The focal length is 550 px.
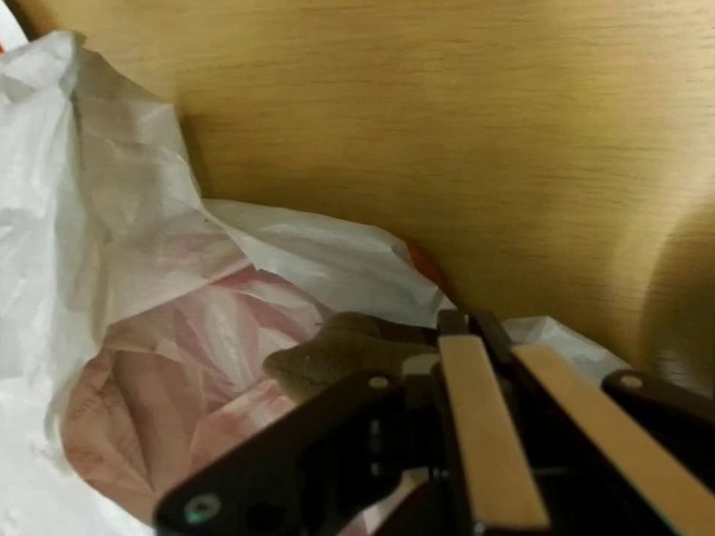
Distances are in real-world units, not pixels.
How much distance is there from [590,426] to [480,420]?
0.02 meters

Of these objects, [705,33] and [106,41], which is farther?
[106,41]

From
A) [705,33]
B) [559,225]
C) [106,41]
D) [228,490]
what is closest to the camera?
[228,490]

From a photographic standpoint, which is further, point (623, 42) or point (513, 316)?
point (513, 316)

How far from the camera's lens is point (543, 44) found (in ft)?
0.81

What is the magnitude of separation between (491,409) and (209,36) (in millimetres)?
270

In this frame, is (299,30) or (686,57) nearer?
(686,57)

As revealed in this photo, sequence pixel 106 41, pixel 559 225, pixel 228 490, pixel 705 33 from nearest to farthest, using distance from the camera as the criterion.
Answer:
pixel 228 490 → pixel 705 33 → pixel 559 225 → pixel 106 41

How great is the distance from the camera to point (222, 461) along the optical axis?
93 millimetres

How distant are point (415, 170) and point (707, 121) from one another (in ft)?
0.44

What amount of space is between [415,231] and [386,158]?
0.137ft

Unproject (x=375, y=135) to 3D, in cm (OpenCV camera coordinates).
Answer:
(0.9, -6.9, 28.7)

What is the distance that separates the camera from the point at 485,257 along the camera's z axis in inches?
11.35

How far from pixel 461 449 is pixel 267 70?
0.25 meters

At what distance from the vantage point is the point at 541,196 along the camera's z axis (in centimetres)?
26.9

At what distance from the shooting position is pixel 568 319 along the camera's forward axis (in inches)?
11.22

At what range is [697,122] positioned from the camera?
0.24 meters

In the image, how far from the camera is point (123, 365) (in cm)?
25.9

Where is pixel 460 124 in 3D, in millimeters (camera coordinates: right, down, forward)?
(51, -71, 271)

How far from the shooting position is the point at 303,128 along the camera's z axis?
0.30m

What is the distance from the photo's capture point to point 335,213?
0.31 meters

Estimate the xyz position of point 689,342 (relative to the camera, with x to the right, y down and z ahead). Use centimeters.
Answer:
(16.5, 3.7, 26.8)

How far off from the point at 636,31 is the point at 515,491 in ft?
0.75
